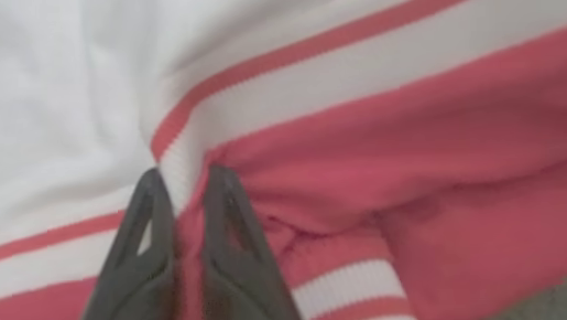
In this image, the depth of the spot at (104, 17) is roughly 10.6 cm.
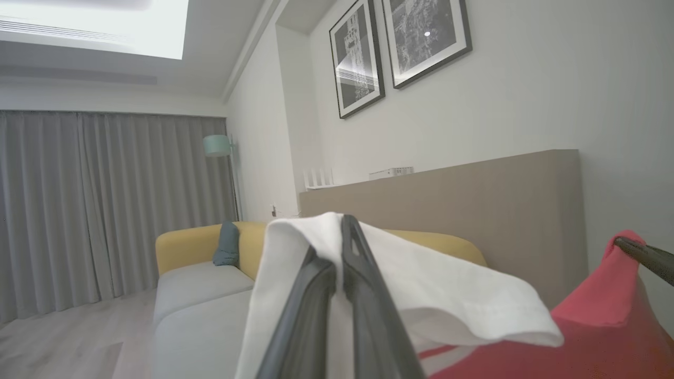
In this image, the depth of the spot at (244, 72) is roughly 266.6 cm.
